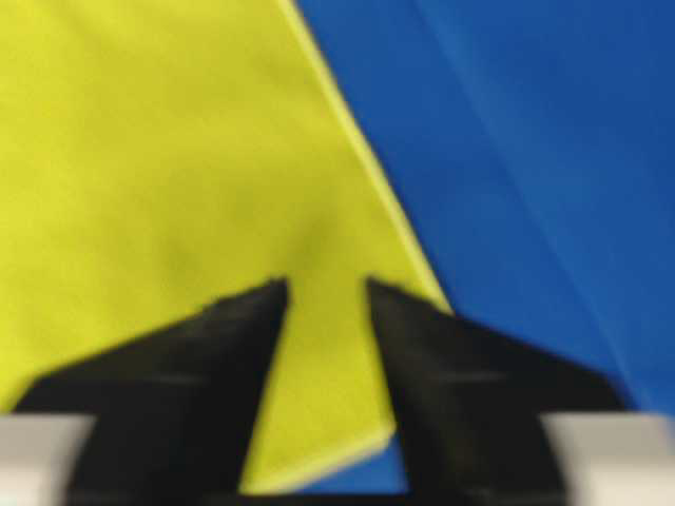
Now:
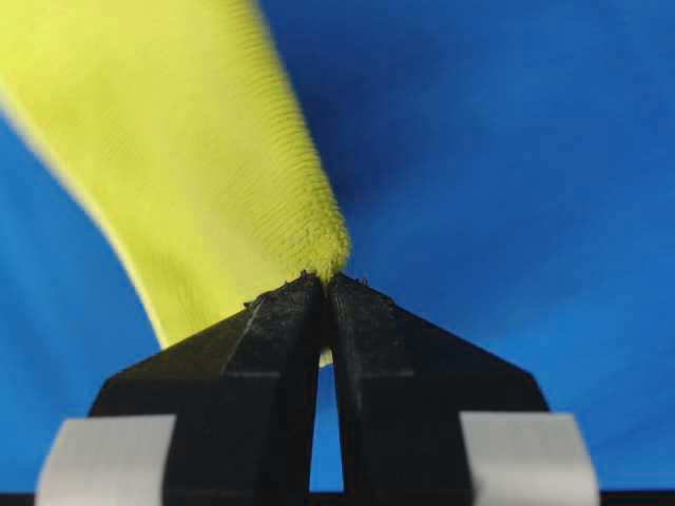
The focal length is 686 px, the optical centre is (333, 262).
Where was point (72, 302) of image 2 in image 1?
out of view
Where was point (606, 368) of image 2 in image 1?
out of view
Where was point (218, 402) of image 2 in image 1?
on the gripper
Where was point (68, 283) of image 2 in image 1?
out of view
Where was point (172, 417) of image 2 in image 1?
on the gripper
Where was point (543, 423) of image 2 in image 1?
on the gripper
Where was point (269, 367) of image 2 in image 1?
on the gripper
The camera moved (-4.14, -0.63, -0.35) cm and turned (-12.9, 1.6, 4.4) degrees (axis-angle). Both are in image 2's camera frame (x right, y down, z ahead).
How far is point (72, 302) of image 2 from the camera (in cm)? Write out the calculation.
In image 1: out of view, so can't triangulate
Depth ≈ 27.0 cm
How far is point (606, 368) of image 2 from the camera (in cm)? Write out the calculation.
In image 1: out of view, so can't triangulate
Depth ≈ 26.7 cm
